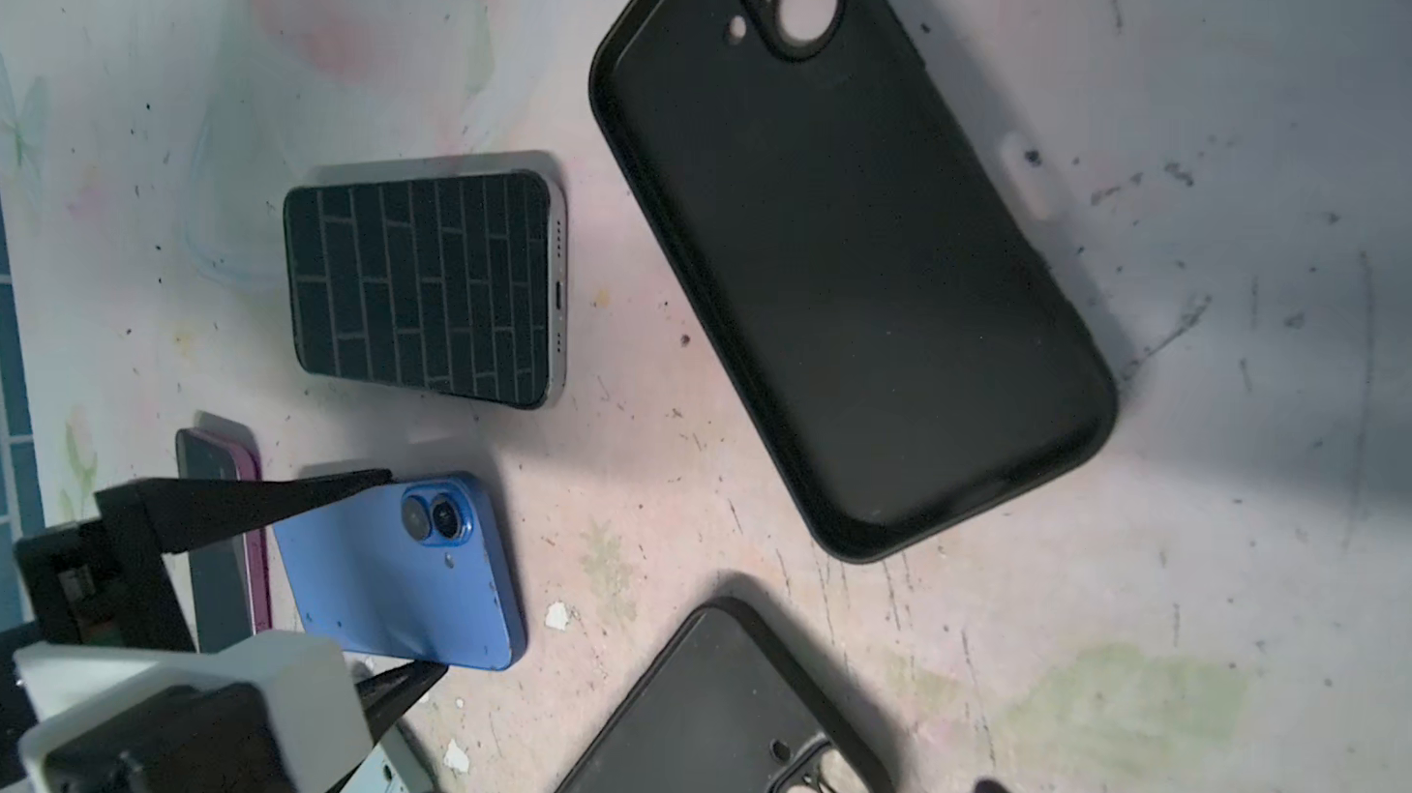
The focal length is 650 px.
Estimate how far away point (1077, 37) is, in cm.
13.2
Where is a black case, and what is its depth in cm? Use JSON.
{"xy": [901, 341], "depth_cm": 15.4}
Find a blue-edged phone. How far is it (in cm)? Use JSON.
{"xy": [398, 568], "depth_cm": 26.0}
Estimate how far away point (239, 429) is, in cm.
33.9
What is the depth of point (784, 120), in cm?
16.2
